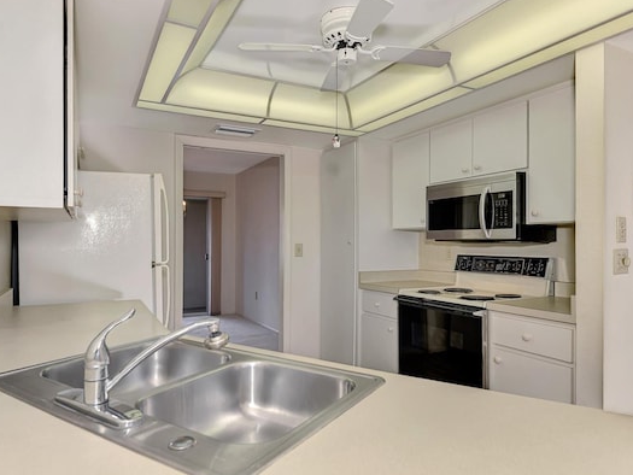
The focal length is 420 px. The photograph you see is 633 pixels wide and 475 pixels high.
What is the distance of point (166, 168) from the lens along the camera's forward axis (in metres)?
3.19

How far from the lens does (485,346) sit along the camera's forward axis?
2.42m

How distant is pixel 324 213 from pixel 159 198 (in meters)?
1.80

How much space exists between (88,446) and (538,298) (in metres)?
2.60

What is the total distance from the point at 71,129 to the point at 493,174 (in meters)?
2.34

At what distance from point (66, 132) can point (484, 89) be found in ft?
6.97

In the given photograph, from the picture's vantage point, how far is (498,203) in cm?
262

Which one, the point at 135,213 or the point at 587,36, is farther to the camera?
the point at 135,213

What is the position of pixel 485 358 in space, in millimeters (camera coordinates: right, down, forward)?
(950, 685, 2424)

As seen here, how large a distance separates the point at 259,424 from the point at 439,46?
209 centimetres

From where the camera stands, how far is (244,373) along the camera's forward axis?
1113 millimetres

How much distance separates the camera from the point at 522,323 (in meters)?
2.27

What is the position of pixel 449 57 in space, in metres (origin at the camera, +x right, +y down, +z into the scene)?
(0.61, -0.83, 1.97)

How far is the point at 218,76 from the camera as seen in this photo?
2637mm

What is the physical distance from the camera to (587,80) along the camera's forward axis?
196cm

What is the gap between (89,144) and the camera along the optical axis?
296 cm

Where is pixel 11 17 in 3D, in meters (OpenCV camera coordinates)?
(-0.84, -0.61, 1.11)

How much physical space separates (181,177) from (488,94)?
7.37ft

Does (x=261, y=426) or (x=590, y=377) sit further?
(x=590, y=377)

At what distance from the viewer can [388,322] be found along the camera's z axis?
3167 millimetres

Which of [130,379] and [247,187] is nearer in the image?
[130,379]

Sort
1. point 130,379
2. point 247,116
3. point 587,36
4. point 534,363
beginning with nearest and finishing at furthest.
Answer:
point 130,379 < point 587,36 < point 534,363 < point 247,116

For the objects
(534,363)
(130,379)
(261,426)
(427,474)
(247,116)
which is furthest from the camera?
(247,116)
